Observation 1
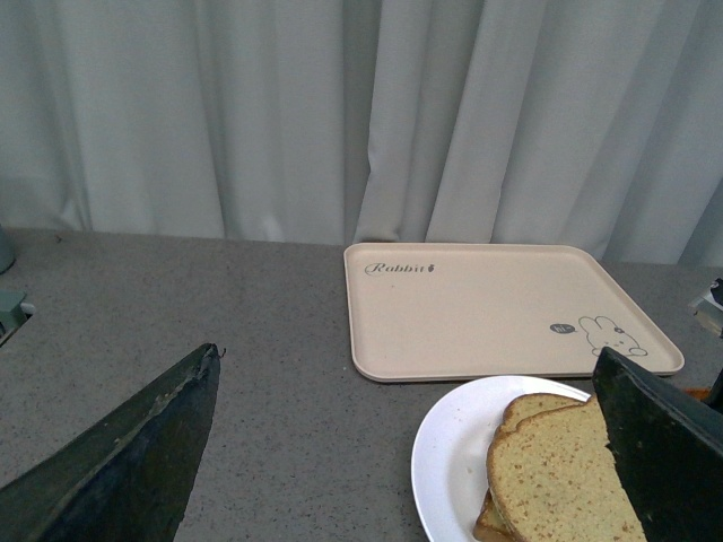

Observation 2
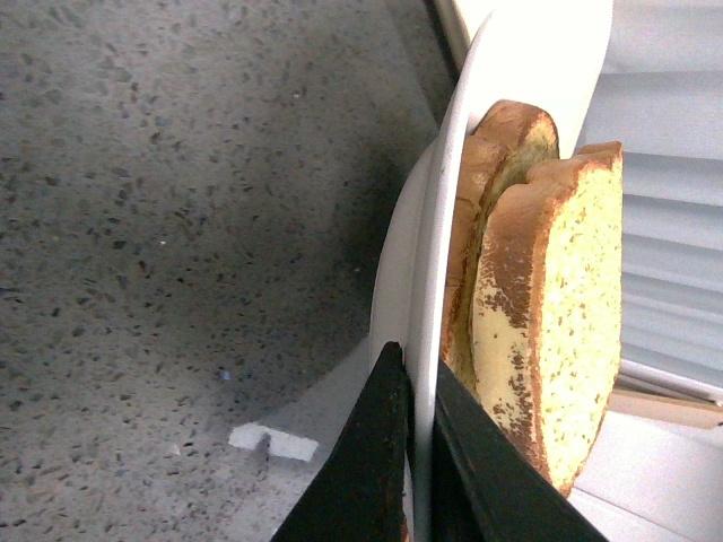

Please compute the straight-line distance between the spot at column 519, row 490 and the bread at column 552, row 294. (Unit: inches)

2.8 in.

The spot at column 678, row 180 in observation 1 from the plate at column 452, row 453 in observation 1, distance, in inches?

21.7 in.

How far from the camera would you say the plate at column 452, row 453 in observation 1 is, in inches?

14.8 in.

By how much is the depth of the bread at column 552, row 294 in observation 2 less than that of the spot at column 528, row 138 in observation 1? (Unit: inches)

19.0 in.

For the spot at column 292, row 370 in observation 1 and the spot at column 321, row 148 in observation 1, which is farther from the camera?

The spot at column 321, row 148 in observation 1.

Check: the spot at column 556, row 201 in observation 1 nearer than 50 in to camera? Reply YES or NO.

YES.

